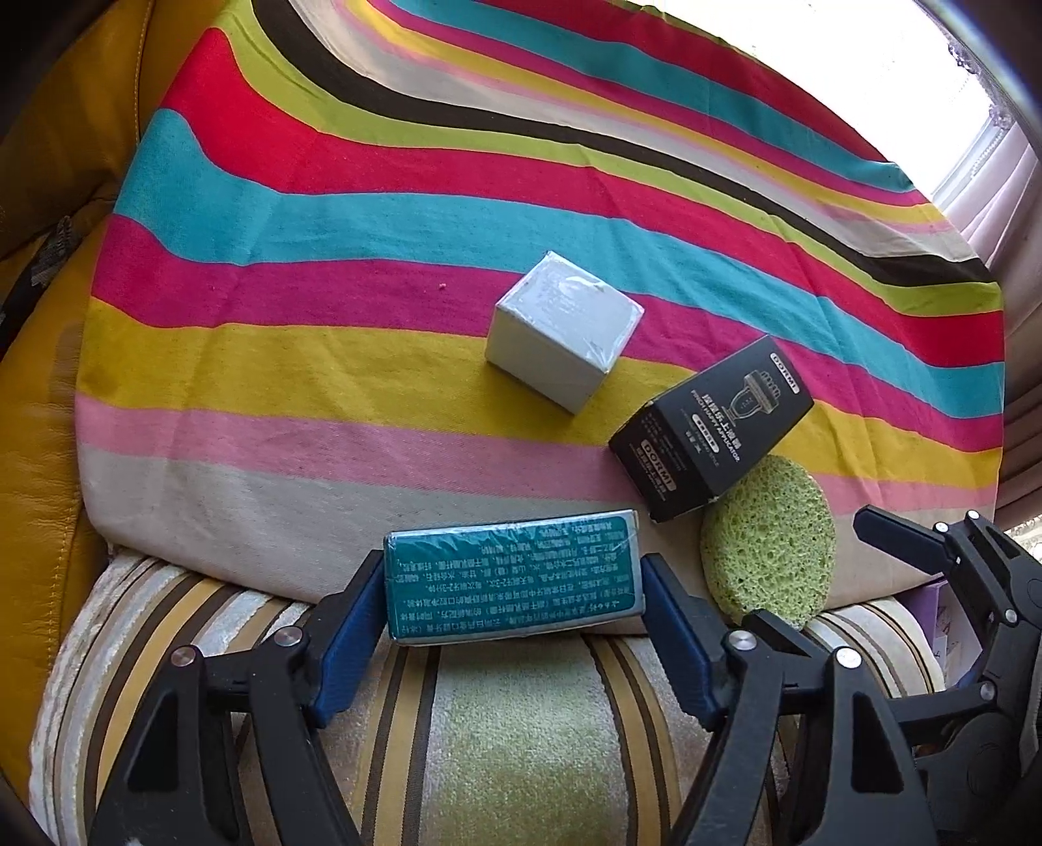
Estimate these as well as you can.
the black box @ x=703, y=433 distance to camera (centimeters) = 12.0
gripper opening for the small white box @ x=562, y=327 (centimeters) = 4.5
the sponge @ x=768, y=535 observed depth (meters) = 0.138
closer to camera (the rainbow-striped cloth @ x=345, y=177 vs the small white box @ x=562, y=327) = small white box
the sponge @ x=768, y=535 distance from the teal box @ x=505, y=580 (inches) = 4.5
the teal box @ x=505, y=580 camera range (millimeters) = 99
